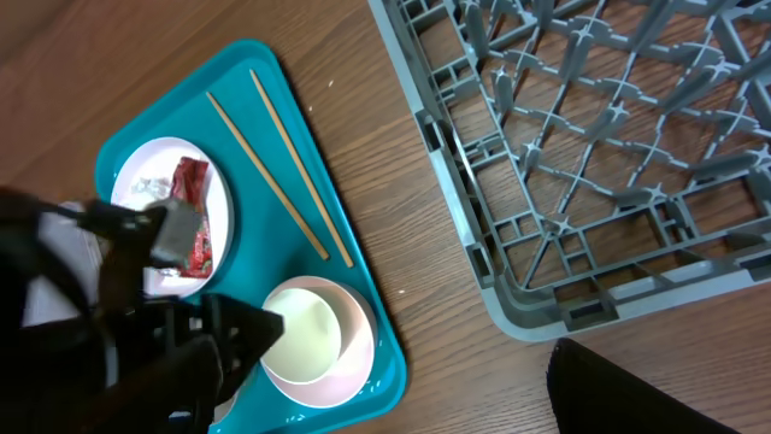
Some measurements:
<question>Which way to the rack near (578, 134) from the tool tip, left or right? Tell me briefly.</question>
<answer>To line up with the rack near (578, 134), the gripper must shift right.</answer>
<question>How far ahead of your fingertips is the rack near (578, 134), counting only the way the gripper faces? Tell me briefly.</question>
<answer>The approach depth from the fingertips to the rack near (578, 134) is about 24.5 cm.</answer>
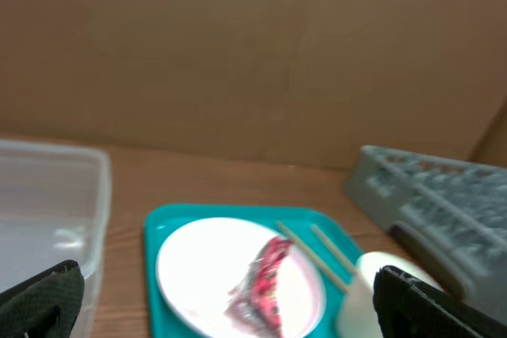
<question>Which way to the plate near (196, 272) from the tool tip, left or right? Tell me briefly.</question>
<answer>To line up with the plate near (196, 272), the gripper must shift left.</answer>
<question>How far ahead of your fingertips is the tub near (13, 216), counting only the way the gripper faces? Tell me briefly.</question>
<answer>The approach depth from the fingertips to the tub near (13, 216) is about 20.9 cm.</answer>
